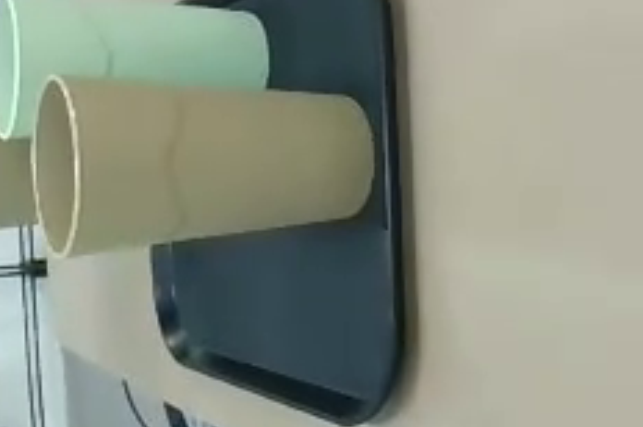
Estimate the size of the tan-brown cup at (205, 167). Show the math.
Physical span ~ 17.1 cm
Edges: (34, 167), (372, 167)
Span in the image = 372 - 34 = 338 px
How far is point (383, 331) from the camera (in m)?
0.507
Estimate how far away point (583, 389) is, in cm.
38.7
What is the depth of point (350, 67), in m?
0.517
